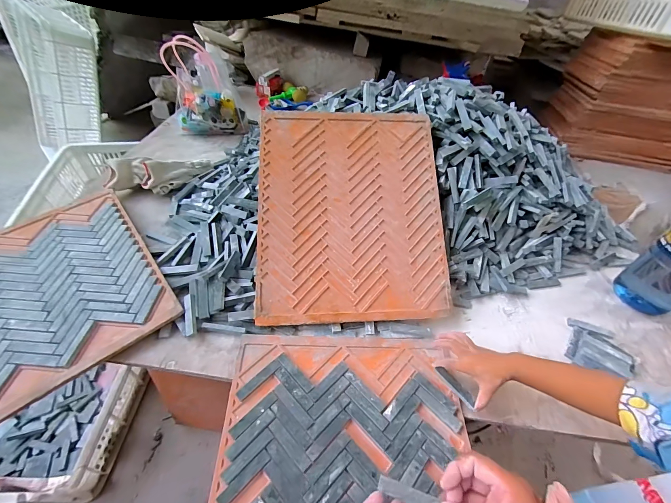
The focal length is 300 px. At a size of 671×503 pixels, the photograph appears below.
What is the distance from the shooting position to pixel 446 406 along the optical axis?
1.288 feet

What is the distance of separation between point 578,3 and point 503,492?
46.03 inches

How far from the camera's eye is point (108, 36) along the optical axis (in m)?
1.01

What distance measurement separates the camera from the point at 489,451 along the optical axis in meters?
0.78

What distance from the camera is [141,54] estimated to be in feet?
3.52

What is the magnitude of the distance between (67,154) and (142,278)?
0.79 meters

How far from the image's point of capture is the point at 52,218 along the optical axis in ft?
1.75

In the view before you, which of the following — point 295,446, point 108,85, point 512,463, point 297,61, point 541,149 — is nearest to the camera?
point 295,446

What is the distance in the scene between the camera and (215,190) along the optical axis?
22.72 inches

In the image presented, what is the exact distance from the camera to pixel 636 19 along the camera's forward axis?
0.70 metres

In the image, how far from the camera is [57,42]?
889 mm

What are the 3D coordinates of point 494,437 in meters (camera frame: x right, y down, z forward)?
(0.432, 0.504, 0.819)

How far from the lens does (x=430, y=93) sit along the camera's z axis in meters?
0.57

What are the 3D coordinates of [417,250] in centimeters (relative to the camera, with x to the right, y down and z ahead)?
(13.3, -0.1, 48.9)

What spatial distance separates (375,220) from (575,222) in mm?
380

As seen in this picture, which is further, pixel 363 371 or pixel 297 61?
pixel 297 61

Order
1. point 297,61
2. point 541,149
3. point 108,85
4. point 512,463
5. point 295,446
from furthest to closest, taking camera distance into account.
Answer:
point 108,85
point 297,61
point 512,463
point 541,149
point 295,446

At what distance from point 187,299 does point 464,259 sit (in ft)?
1.50

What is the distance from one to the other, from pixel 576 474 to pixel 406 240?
30.90 inches

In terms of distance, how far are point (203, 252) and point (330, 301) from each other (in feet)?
0.78

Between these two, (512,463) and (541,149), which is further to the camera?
(512,463)

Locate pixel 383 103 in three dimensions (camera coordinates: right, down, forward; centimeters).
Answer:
(9.0, -27.9, 56.9)

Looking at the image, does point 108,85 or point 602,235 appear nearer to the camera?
point 602,235
